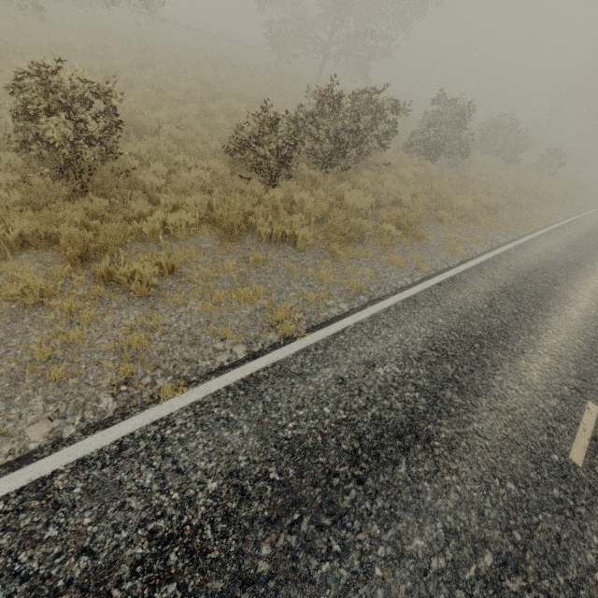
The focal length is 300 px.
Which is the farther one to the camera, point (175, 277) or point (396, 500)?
point (175, 277)

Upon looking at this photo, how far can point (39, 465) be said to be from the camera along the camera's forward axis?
9.07 feet

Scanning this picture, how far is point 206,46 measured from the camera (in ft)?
94.1

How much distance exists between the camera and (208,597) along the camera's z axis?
2383 mm

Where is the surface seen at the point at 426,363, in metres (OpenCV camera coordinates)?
(2.15, 1.09, 5.04)

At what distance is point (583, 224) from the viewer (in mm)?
16578

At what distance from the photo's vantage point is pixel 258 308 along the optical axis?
17.2ft

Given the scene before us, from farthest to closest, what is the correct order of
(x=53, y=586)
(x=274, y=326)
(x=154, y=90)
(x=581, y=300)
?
(x=154, y=90)
(x=581, y=300)
(x=274, y=326)
(x=53, y=586)

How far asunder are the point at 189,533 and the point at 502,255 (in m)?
11.1

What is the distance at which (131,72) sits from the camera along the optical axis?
14.0 metres

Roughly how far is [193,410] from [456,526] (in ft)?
10.4

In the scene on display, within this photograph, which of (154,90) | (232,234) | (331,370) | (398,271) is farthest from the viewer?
(154,90)

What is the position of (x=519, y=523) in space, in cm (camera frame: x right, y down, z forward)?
(255, 259, 345)

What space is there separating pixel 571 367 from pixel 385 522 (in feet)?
18.1

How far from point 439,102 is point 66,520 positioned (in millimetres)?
23375

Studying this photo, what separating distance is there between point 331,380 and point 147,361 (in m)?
2.52

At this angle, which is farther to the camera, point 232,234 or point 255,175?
point 255,175

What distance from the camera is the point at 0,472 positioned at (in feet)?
8.86

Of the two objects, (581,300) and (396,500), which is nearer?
(396,500)

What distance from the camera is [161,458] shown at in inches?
120

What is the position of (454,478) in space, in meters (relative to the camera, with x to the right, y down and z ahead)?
(1.89, 2.19, 3.64)

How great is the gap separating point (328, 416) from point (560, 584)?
284 cm

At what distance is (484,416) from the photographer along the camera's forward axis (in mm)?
4492
